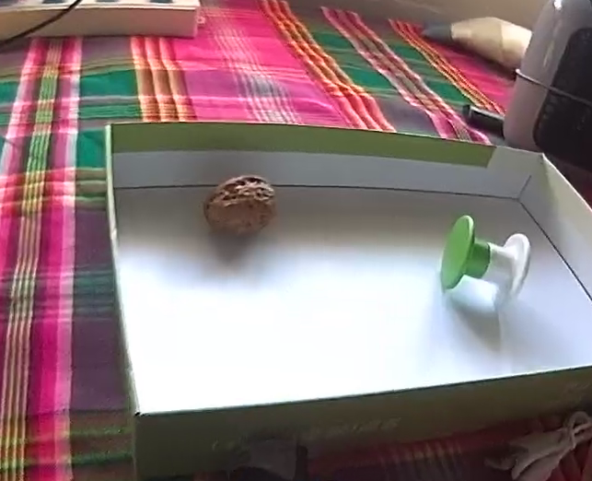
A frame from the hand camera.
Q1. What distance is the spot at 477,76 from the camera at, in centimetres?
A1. 51.5 centimetres

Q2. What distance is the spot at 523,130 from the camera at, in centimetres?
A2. 36.6 centimetres

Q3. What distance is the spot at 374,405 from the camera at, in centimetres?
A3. 15.6 centimetres

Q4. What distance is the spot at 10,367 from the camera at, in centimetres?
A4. 17.0 centimetres

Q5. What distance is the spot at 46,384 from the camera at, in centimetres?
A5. 16.8 centimetres

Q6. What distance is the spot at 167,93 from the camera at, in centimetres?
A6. 33.4 centimetres

